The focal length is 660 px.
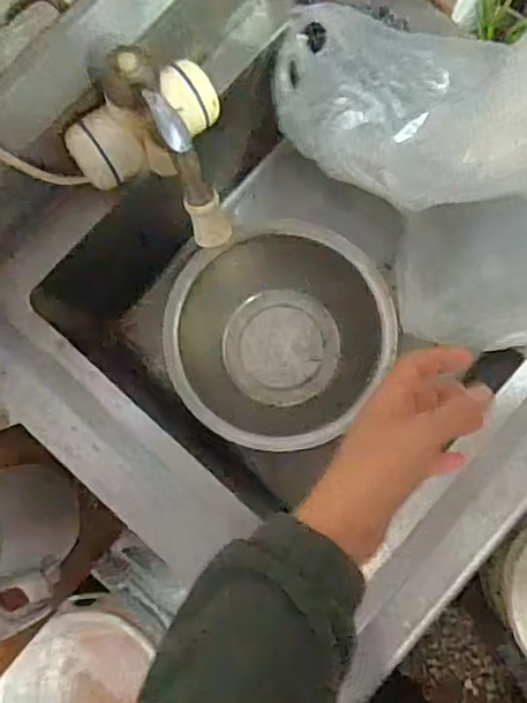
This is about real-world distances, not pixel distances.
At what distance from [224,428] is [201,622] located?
0.45 m

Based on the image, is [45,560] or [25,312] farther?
[45,560]

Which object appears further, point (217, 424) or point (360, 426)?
point (217, 424)

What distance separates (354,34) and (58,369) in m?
0.42

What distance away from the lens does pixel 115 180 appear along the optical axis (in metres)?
0.60

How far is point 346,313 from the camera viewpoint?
2.909 feet

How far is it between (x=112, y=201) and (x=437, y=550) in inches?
18.45

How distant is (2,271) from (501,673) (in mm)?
863

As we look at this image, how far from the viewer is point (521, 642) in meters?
0.75

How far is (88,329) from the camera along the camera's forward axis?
27.84 inches

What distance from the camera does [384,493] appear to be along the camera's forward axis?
16.33 inches

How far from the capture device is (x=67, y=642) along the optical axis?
3.730 ft

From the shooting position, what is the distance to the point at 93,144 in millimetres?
586

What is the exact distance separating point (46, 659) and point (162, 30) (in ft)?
3.26

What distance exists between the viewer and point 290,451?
30.96 inches

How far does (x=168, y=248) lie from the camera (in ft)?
2.36

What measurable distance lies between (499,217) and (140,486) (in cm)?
42.6

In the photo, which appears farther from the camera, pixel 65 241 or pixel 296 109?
pixel 65 241

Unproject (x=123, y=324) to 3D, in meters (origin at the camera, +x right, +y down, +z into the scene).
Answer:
(-0.154, -0.029, 0.728)

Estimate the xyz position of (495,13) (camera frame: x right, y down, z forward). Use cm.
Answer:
(26.0, -37.8, 72.5)

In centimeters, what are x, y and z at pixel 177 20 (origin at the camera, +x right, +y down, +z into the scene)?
(-8.1, -31.0, 61.4)

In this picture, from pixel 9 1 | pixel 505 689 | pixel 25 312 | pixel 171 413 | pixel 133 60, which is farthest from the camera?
pixel 505 689

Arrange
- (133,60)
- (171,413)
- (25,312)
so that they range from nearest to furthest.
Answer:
(133,60) < (25,312) < (171,413)
